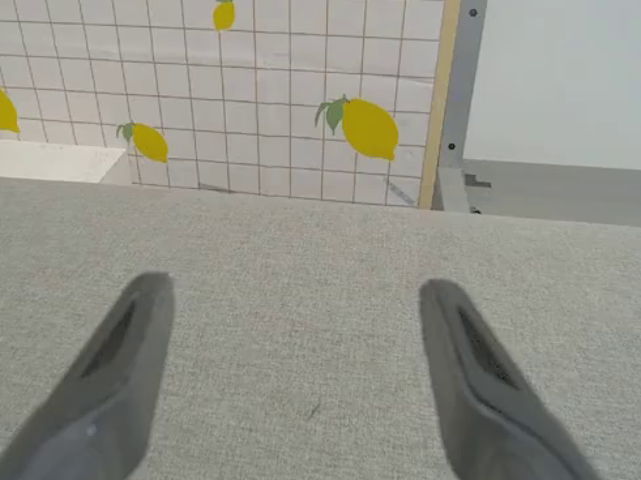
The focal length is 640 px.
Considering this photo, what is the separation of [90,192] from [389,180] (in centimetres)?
57.1

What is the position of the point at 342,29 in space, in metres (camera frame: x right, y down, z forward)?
(0.028, -0.272, 0.832)

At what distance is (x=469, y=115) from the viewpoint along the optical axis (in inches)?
41.39

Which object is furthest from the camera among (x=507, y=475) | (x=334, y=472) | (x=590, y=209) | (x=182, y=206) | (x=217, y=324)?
(x=590, y=209)

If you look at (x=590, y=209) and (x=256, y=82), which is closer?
(x=256, y=82)

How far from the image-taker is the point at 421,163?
0.920 m

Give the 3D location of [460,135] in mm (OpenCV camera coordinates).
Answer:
(224, -170, 1058)

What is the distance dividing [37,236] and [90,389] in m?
0.330

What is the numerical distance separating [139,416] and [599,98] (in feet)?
3.495

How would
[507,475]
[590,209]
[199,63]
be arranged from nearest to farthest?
[507,475] → [199,63] → [590,209]

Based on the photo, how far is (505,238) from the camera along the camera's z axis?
40.5 cm

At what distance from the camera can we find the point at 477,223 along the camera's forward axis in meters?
0.420

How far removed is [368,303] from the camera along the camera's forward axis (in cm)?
33.5

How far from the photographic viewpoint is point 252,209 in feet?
1.382

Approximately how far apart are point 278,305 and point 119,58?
68.3cm

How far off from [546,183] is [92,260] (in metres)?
0.912

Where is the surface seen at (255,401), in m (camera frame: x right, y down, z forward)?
(-0.028, 0.068, 0.274)

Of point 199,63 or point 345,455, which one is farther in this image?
point 199,63

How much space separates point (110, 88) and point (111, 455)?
3.004ft

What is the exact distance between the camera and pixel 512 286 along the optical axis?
0.356 m

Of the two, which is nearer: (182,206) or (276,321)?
(276,321)

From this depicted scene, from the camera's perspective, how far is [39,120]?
3.155 ft

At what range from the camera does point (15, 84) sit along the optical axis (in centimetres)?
93.0
